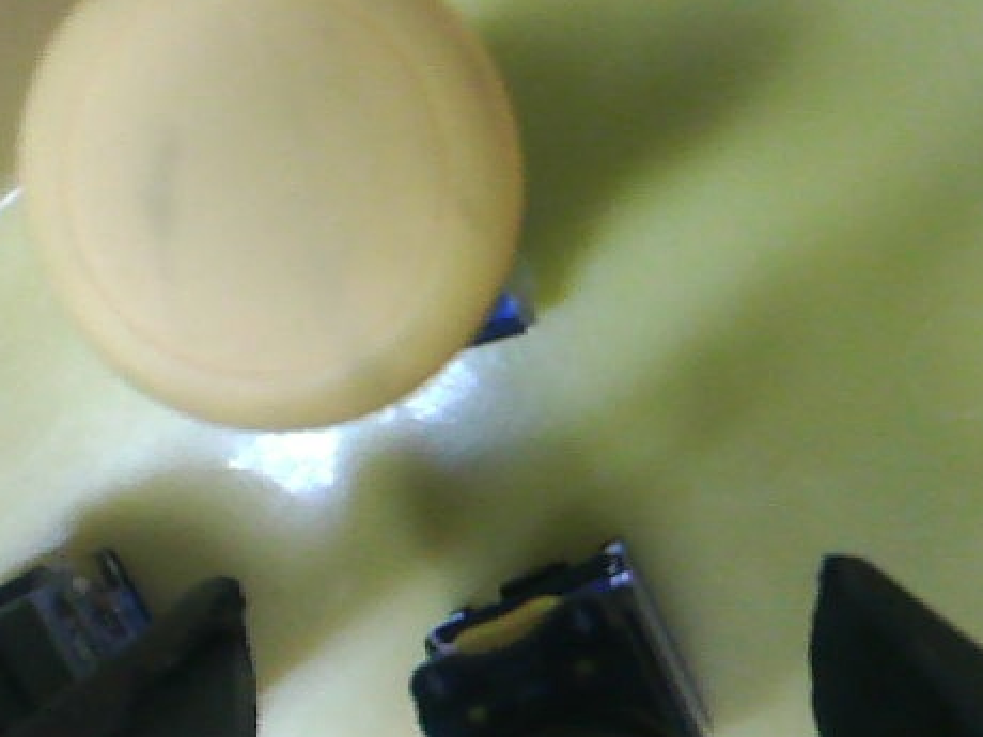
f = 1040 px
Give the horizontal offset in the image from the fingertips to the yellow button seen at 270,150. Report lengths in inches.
0.8 in left
